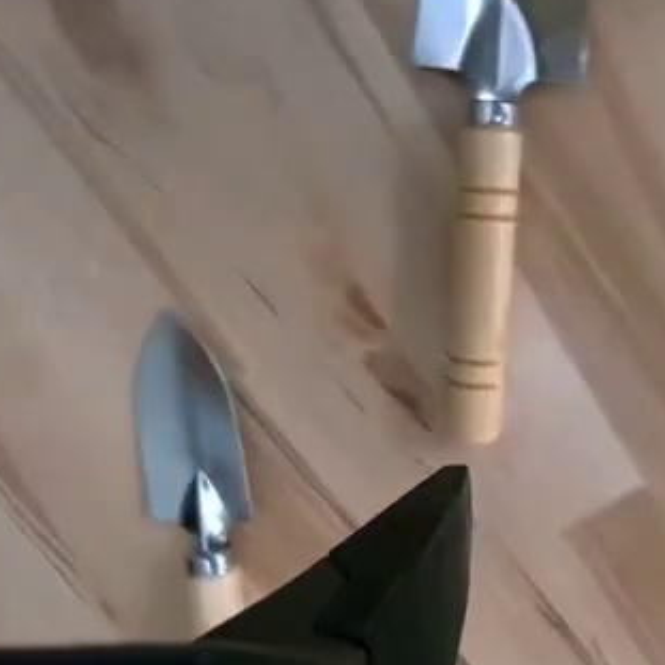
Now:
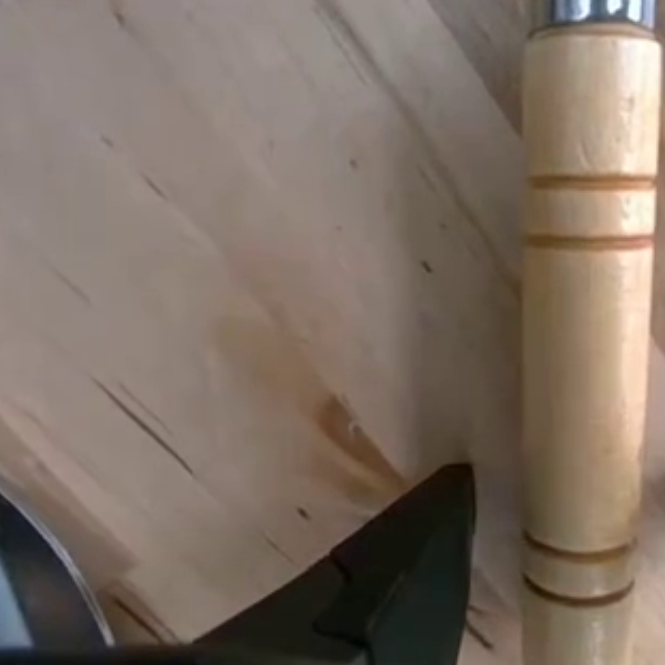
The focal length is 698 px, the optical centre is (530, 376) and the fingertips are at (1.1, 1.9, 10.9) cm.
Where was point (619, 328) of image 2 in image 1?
[494, 252]
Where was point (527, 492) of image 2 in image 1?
[450, 334]
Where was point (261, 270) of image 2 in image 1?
[327, 220]
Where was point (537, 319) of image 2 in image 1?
[459, 246]
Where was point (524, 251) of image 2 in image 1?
[455, 219]
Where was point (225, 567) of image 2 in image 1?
[290, 373]
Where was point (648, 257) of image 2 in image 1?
[513, 226]
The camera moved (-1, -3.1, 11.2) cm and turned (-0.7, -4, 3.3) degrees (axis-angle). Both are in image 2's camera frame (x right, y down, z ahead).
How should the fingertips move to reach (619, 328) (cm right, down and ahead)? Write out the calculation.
Match in image 1: (494, 252)
Lens distortion: small
Without the rotation = (494, 252) rotated by (0.7, 4, -3.3) degrees = (535, 244)
Shift in x = 535 − 619 = -84 px
Pixels from centre = 535 − 530 = 5 px
Depth = (focal length × move right − pixels from centre × move ahead) / shift = (698 × (-1) − 5 × 11.2) / (-84) = (-698 − 56) / (-84) = -754 / (-84) = 9.0 cm
Right of the camera = (x − centre x) × depth / focal length = (619 − 530) × 9.0 / 698 = 1.1 cm
Down from the camera = (y − centre y) × depth / focal length = (328 − 376) × 9.0 / 698 = -0.6 cm
From the fingertips = (right, down, depth) − fingertips = (1.1, -0.6, 9.0) − (1.1, 1.9, 10.9) = (0.0, -2.5, -1.9) cm
Between the fingers? no
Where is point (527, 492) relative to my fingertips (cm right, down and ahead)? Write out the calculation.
Match in image 1: (450, 334)
Lens distortion: small
Without the rotation = (450, 334) rotated by (0.7, 4, -3.3) degrees = (496, 329)
Shift in y = 329 − 492 = -163 px
Pixels from centre = 329 − 376 = -47 px
Depth = (focal length × move down − pixels from centre × move ahead) / shift = (698 × (-3.1) − (-47) × 11.2) / (-163) = (-2163.8 − (-526.4)) / (-163) = -1637.4 / (-163) = 10.0 cm
Right of the camera = (x − centre x) × depth / focal length = (527 − 530) × 10.0 / 698 = 0.0 cm
Down from the camera = (y − centre y) × depth / focal length = (492 − 376) × 10.0 / 698 = 1.7 cm
From the fingertips = (right, down, depth) − fingertips = (0.0, 1.7, 10.0) − (1.1, 1.9, 10.9) = (-1.1, -0.2, -0.9) cm
Between the fingers? yes
